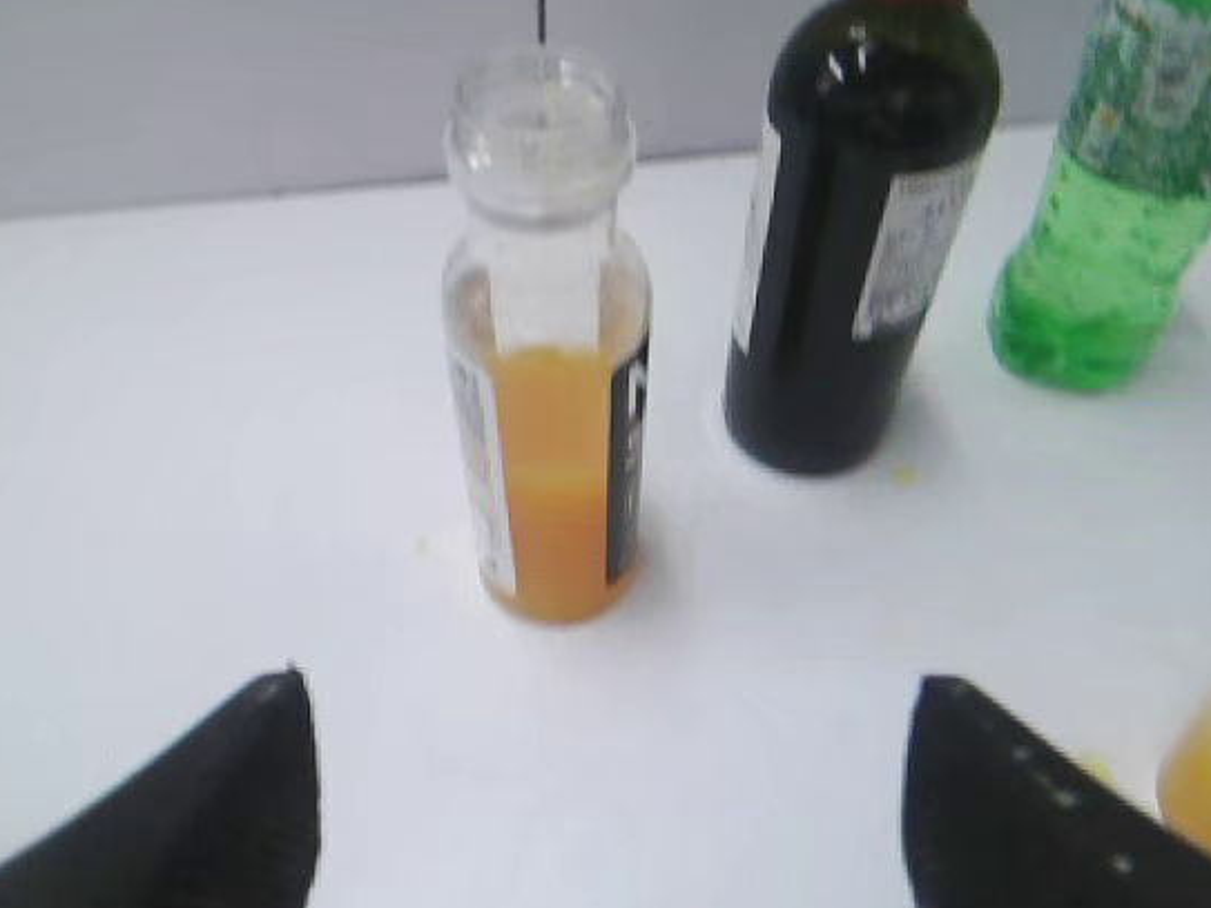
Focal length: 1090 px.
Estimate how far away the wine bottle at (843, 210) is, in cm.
29.8
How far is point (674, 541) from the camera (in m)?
0.375
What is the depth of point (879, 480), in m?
0.393
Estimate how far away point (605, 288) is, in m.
0.245
